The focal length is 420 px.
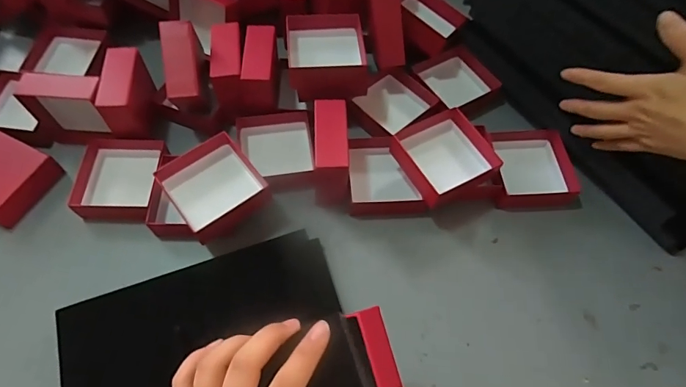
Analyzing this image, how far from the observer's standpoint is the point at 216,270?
41.3 cm

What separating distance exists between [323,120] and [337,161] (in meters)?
0.049

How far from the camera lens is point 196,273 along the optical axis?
0.411 m

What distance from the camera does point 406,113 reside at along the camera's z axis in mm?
565

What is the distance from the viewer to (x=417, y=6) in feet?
2.024

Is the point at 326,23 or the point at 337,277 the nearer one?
the point at 337,277

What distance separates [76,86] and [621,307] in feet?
2.236

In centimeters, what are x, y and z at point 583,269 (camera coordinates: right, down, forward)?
(26.6, 8.4, 47.4)

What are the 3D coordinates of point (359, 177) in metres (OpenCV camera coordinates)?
(0.020, -0.020, 0.516)

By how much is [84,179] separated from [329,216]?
28.4 centimetres

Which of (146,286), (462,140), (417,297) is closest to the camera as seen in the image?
(146,286)

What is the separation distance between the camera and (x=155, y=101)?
520mm

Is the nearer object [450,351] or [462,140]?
[450,351]

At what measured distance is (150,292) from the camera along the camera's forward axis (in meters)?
0.402

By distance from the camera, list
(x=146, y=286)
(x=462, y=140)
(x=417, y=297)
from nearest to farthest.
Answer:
(x=146, y=286)
(x=417, y=297)
(x=462, y=140)

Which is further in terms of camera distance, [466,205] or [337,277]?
[466,205]

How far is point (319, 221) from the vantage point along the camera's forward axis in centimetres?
47.8

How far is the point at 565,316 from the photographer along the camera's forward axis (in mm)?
455

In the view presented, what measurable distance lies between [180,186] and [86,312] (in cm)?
15.3

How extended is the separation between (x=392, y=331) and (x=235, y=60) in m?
0.345

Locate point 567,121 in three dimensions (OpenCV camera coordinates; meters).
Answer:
(0.267, -0.086, 0.507)

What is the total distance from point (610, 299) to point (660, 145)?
170 millimetres

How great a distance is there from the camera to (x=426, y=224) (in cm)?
49.2
